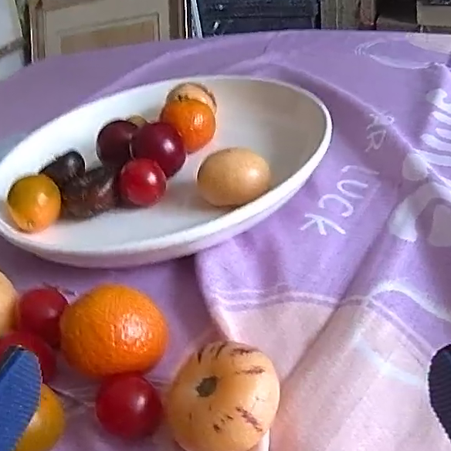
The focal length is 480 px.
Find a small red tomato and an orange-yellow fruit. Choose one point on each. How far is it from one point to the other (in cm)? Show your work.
Small red tomato: at (129, 404), depth ≈ 17.7 cm
Orange-yellow fruit: at (112, 327), depth ≈ 18.8 cm
Offset in the image plane ≈ 3.1 cm
Depth offset = 18.8 - 17.7 = 1.1 cm
Total distance = √(offset in the image plane² + depth offset²) = √(3.1² + 1.1²) = 3.3 cm
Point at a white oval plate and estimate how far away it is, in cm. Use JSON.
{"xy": [279, 121], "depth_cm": 37.5}
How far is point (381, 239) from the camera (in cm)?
26.7
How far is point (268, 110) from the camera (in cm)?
38.9
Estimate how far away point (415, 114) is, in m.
0.394
